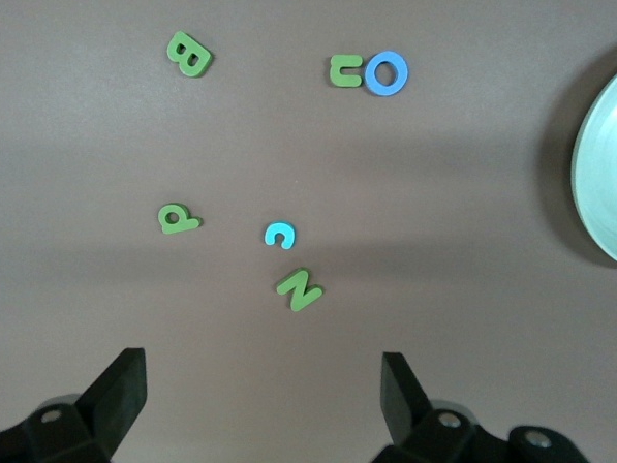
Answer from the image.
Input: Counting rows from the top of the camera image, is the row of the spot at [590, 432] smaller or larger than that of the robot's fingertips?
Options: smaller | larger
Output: larger
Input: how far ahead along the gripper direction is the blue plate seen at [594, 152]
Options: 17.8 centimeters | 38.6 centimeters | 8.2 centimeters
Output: 17.8 centimeters
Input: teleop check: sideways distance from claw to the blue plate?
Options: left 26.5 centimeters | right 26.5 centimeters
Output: right 26.5 centimeters
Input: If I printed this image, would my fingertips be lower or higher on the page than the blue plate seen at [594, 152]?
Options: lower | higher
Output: lower
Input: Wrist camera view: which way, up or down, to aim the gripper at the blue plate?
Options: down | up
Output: up
